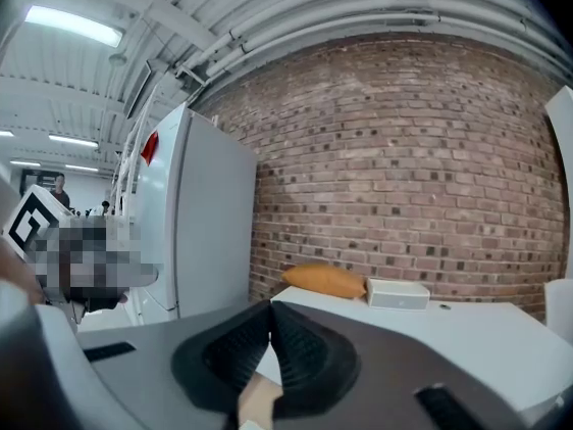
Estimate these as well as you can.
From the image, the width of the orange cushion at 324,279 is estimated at 5.0in.
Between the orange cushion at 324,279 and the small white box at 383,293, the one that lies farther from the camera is the orange cushion.
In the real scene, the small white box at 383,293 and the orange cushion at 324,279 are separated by 9.8in, point to point.
